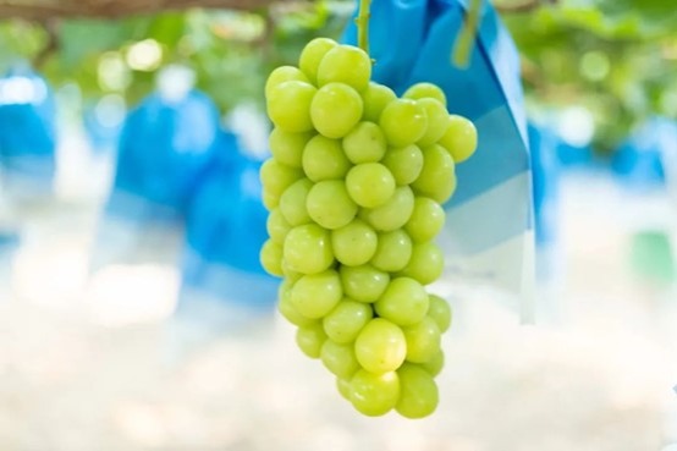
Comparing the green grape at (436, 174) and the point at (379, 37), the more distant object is the point at (379, 37).
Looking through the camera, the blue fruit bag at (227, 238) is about 127 cm away.
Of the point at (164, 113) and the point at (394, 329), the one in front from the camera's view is the point at (394, 329).
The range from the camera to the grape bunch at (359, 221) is 66 cm.
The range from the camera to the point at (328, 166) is 65 cm.
